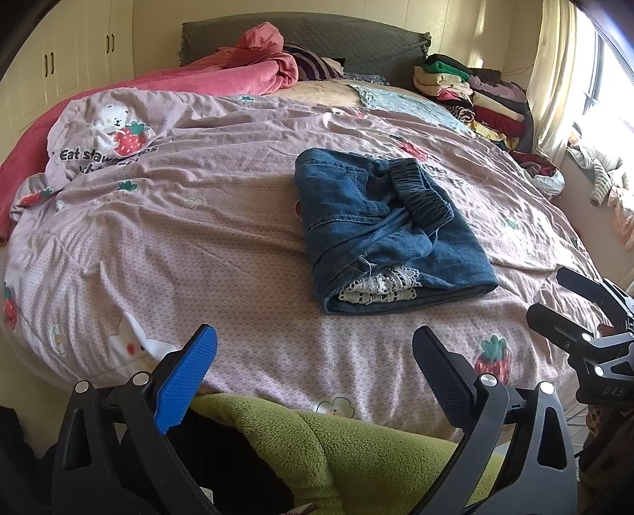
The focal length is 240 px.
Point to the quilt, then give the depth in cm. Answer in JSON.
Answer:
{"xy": [199, 246], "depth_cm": 20.7}

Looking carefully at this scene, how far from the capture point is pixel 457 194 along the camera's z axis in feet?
1.085

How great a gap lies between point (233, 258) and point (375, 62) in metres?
2.143

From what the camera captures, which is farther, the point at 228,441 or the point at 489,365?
the point at 489,365

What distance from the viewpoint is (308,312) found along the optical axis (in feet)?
0.600

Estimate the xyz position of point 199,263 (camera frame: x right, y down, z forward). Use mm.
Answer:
(-101, 2, 198)

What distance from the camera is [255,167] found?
31.5 cm

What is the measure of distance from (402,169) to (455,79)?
1.813m

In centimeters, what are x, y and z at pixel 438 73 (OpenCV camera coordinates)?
(91.4, -138.9, 122.3)

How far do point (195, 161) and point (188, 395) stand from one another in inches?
13.26

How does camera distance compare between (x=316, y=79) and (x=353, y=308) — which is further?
(x=316, y=79)

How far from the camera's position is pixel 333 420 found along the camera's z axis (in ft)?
0.391

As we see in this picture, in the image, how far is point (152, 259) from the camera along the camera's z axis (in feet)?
0.631

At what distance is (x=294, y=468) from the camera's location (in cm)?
8.9

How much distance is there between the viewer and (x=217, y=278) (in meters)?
0.192

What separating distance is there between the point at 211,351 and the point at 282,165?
0.284 meters

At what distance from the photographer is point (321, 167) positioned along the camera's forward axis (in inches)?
9.30

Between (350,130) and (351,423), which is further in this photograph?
(350,130)
